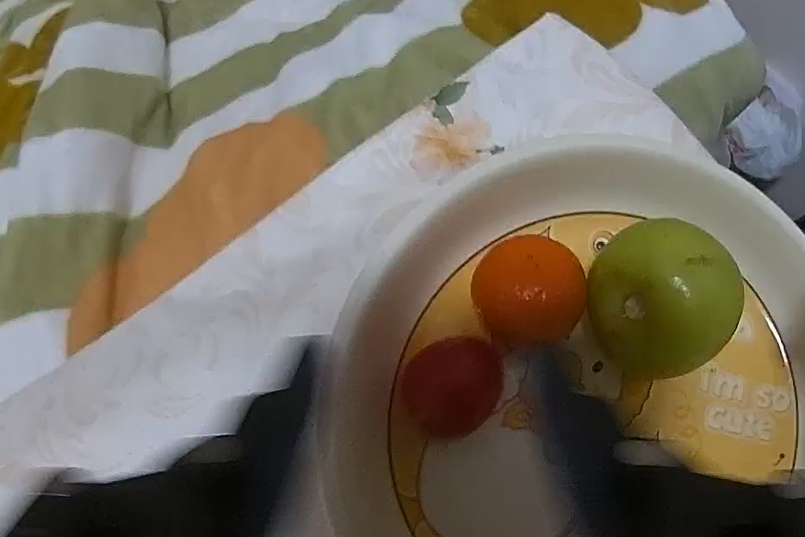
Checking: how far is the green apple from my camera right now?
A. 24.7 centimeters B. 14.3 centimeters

B

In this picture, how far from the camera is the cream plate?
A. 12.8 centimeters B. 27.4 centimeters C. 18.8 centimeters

C

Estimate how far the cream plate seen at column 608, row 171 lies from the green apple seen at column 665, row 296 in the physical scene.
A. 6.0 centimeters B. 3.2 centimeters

A

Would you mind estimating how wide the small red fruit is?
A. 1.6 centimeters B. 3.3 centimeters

B

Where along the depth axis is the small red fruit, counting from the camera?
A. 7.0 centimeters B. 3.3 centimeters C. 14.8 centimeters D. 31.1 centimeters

C

